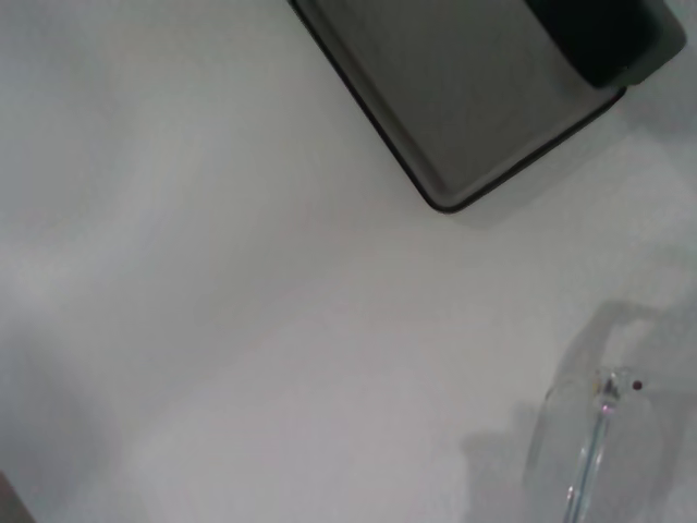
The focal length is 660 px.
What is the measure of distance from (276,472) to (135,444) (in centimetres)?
5.0

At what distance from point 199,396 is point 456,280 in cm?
9.6

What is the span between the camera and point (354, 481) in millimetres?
222

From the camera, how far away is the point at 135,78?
22.2cm

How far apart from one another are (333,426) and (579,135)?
0.405 feet

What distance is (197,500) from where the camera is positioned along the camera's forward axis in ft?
0.750

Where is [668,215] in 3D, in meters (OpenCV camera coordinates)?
(0.097, -0.015, 0.207)

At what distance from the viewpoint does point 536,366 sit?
8.40 inches

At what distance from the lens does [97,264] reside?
22.8 cm

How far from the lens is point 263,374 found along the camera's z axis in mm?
223

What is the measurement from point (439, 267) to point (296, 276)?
47mm

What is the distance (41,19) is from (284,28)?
0.085 metres

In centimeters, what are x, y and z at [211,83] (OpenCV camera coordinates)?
(-4.7, -5.9, 21.8)

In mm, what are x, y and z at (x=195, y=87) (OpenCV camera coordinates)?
(-53, -58, 219)

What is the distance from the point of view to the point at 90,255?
8.97 inches

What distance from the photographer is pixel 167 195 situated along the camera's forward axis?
0.732 ft

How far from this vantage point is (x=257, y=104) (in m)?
0.217

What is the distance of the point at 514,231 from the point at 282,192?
0.077m
